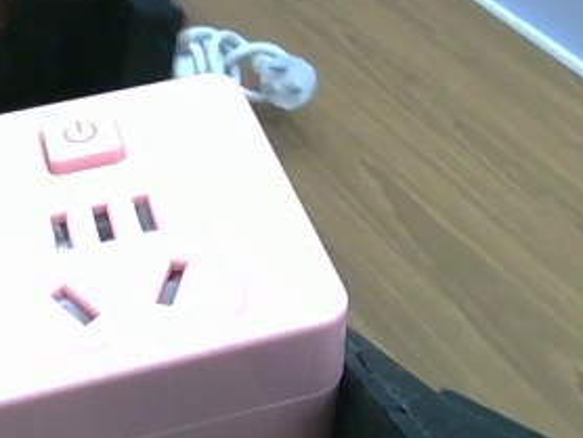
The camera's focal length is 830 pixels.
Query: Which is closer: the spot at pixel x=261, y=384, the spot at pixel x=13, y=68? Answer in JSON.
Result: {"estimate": "spot at pixel x=261, y=384"}
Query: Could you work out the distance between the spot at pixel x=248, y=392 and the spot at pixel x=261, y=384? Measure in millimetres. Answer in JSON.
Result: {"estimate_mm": 2}
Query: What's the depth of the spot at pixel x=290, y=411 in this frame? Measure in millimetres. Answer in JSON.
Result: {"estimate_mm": 127}
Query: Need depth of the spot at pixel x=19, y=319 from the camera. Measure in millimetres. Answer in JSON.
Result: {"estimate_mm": 110}
